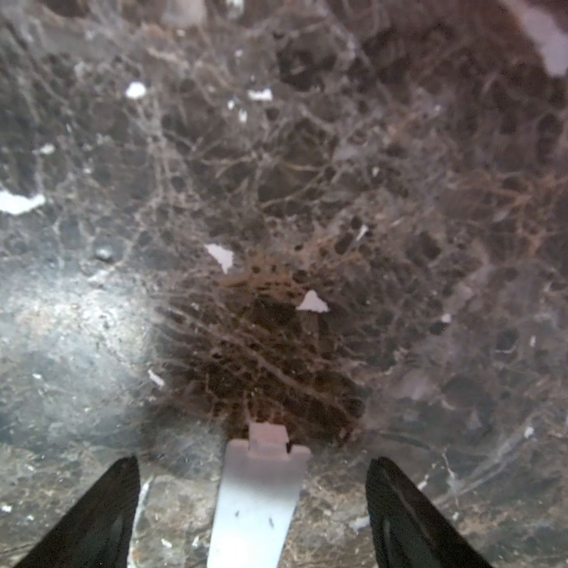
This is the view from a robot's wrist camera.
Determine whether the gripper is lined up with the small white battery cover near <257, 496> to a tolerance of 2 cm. yes
